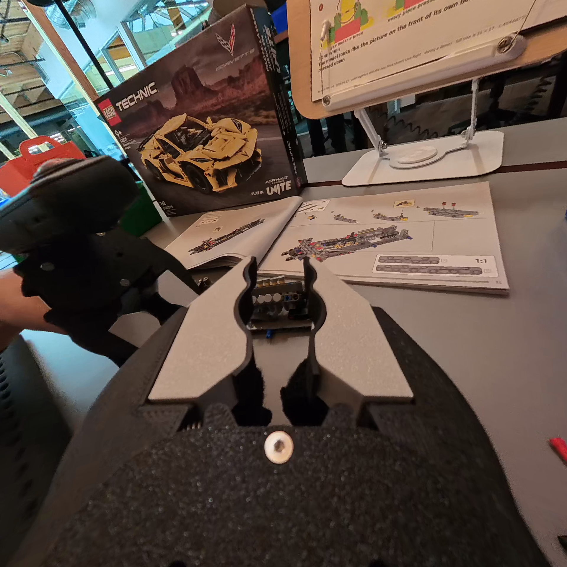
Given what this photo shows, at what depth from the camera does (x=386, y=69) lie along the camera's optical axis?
29.6cm

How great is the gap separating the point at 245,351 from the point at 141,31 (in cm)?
690.0

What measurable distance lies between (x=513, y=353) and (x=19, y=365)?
51.9 centimetres

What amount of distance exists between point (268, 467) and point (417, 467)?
0.029 meters

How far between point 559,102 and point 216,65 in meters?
1.841

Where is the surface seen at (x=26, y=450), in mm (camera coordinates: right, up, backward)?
(-221, -144, -205)

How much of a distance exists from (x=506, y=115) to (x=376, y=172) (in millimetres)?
1990

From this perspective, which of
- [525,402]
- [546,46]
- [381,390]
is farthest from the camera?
[546,46]

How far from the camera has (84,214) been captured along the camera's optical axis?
110 mm

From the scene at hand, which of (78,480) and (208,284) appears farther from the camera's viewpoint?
(208,284)

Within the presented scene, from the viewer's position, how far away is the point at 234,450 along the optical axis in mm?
49

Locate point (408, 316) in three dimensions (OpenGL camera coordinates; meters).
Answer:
(0.108, -0.028, -0.205)

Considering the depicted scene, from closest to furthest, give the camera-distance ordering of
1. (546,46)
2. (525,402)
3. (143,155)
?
(525,402) → (546,46) → (143,155)

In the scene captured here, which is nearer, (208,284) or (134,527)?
(134,527)

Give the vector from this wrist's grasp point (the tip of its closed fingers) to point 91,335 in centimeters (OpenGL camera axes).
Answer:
(-12.9, -5.0, -0.8)

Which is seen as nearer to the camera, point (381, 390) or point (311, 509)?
point (311, 509)

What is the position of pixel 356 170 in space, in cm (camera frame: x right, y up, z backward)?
(14.3, 21.9, -46.3)

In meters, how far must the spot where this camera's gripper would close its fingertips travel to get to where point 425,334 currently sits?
0.132

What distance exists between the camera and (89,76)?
4.493 metres

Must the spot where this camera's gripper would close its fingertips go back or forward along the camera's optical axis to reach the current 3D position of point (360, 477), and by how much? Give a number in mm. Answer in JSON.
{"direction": "back", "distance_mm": 107}

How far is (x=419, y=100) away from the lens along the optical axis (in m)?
3.025

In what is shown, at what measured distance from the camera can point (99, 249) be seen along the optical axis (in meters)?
0.176

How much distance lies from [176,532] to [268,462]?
0.058 ft

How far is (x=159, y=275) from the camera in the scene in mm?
203

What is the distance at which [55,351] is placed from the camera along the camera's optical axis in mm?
341

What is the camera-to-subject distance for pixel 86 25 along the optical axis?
14.619 ft

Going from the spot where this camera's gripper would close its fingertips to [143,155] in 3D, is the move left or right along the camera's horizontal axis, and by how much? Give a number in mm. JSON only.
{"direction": "left", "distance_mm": 307}
